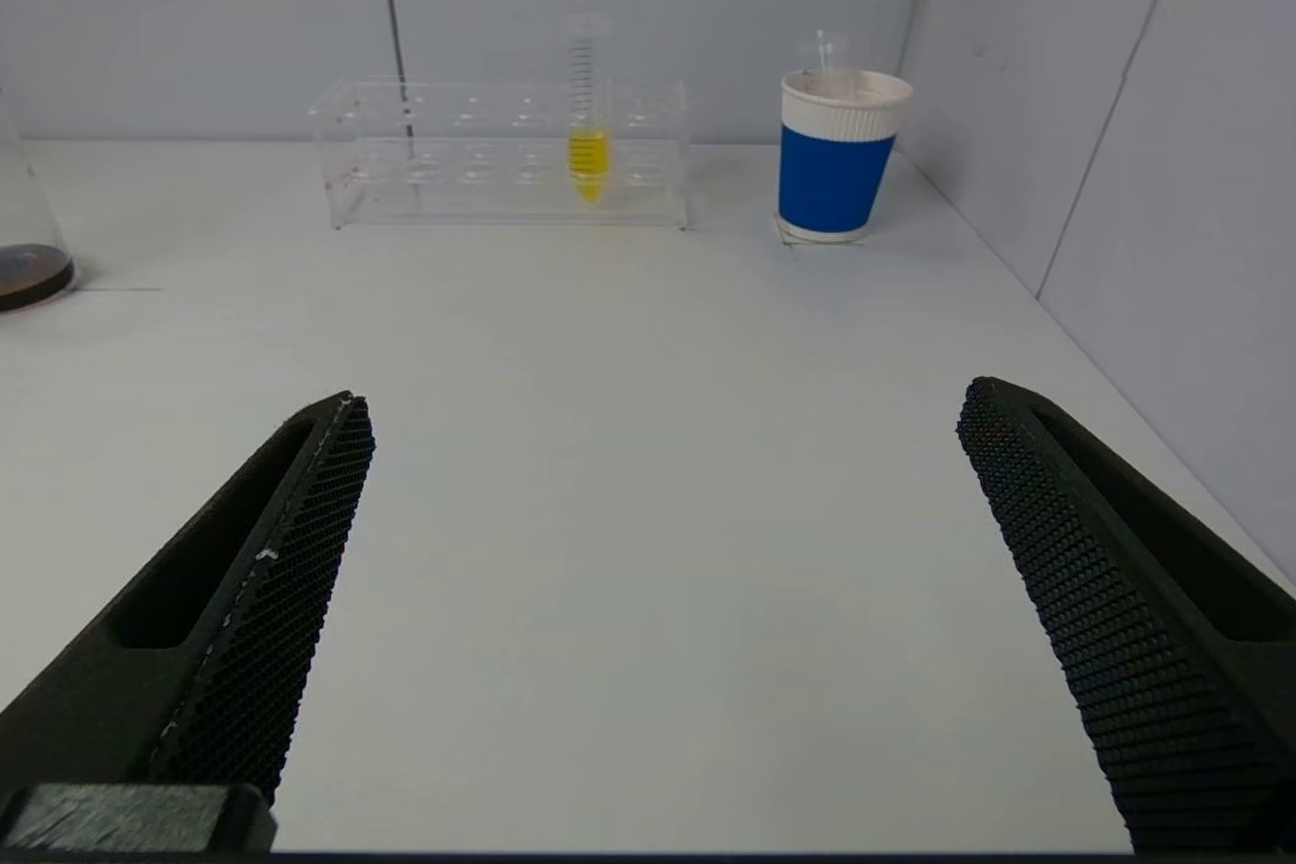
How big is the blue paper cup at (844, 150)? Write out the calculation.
Physical span: about 11.0 cm
Edges: (841, 241), (847, 70)
Apparent span = sqrt((847 - 841)^2 + (241 - 70)^2) = 171 px
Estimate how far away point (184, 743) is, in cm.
6.9
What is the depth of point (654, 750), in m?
0.23
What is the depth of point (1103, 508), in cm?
9.2
